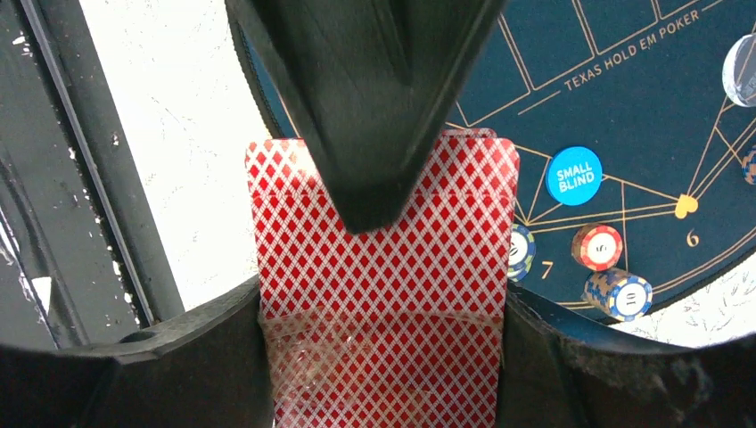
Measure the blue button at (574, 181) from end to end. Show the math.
Real size ~ 5.0 cm
Opposite edges: (574, 147), (574, 205)
Size in the image = 205 - 147 = 58 px
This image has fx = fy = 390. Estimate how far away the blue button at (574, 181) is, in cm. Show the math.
Depth = focal length * real size / size in the image = 390 * 5.0 / 58 = 33.6 cm
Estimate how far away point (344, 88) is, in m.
0.074
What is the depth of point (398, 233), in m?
0.098
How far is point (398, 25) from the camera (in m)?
0.069
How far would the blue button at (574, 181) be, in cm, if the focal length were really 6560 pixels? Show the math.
Depth = focal length * real size / size in the image = 6560 * 5.0 / 58 = 565.5 cm
